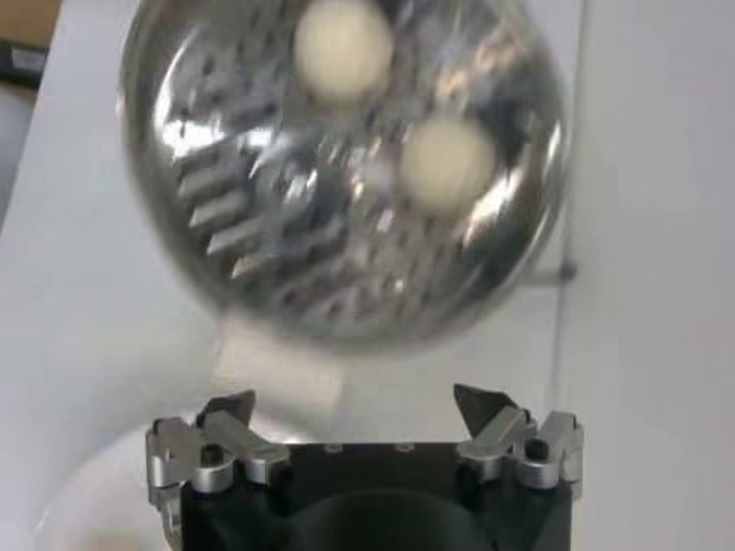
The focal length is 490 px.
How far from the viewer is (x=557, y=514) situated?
0.466 feet

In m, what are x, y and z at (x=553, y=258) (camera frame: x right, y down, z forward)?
(0.215, -0.020, 0.589)

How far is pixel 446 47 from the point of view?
403 mm

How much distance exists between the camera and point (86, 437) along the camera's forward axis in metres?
0.435

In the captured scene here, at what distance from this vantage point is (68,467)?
42.8cm

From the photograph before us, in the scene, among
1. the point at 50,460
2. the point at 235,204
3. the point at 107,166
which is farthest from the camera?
the point at 107,166

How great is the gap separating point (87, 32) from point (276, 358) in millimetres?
424

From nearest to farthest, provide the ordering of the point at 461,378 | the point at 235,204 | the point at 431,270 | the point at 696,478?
1. the point at 235,204
2. the point at 431,270
3. the point at 461,378
4. the point at 696,478

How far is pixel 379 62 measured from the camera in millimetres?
369

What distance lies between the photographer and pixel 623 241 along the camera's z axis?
61.5cm

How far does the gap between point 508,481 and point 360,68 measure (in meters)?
0.304

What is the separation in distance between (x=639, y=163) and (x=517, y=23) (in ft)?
1.183

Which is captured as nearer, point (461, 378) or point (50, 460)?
point (50, 460)

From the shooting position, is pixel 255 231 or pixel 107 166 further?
pixel 107 166

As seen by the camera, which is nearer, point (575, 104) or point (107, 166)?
point (107, 166)

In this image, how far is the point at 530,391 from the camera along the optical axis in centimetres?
55.8

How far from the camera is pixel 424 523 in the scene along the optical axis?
0.129m

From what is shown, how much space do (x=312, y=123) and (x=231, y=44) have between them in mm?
85

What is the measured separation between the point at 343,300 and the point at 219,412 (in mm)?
194

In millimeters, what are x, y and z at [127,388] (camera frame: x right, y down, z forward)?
(-228, 107, 451)

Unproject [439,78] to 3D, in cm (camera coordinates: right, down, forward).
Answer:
(5.8, -16.0, 40.8)

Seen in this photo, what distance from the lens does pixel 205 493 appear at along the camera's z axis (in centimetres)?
14.0

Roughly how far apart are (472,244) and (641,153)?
1.243ft
